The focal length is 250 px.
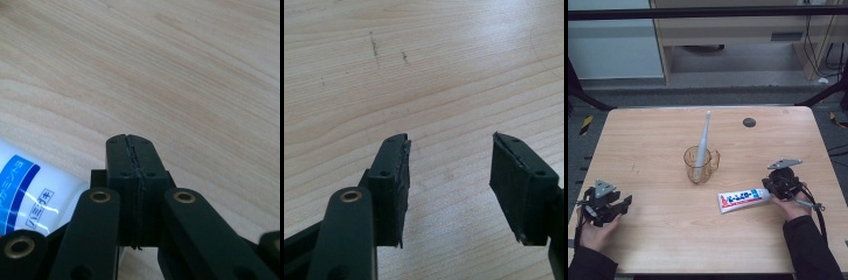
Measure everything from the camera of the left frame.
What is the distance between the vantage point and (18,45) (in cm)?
16.6

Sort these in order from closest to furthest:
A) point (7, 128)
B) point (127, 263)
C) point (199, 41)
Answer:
point (127, 263) < point (7, 128) < point (199, 41)

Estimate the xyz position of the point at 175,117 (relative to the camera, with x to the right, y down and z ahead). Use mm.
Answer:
(21, -14, 157)

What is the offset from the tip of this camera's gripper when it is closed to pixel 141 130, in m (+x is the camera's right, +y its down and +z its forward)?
(0.007, -0.012, 0.039)

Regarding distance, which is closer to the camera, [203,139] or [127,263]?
[127,263]

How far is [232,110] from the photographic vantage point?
0.164 metres

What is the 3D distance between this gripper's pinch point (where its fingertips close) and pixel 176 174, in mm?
42

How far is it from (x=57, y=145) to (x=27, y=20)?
0.104m

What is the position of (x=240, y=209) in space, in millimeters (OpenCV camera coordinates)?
(52, 36, 139)

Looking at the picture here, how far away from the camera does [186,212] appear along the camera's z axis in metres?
0.067

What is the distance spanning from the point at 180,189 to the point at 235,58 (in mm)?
136

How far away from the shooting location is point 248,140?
0.515 feet

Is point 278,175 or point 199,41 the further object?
point 199,41

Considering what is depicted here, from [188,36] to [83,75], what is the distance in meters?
0.081

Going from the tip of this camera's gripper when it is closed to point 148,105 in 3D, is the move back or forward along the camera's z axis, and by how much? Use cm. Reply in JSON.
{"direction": "forward", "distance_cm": 4.6}

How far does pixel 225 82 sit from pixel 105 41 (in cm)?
8.5

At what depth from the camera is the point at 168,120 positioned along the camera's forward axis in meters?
0.156

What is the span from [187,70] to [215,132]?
0.047m

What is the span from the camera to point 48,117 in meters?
0.147

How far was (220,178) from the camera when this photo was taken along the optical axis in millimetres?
145

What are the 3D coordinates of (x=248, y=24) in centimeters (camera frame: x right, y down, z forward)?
(7.9, -8.4, 19.7)

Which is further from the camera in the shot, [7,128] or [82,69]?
[82,69]

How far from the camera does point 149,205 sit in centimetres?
8.0

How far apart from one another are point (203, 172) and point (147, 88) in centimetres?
6.2

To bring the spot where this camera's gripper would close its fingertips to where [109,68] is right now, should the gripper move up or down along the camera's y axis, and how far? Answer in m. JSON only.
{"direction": "up", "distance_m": 0.054}

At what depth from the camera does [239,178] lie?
14.6 centimetres

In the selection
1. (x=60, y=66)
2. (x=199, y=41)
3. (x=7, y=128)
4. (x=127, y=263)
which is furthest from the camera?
(x=199, y=41)
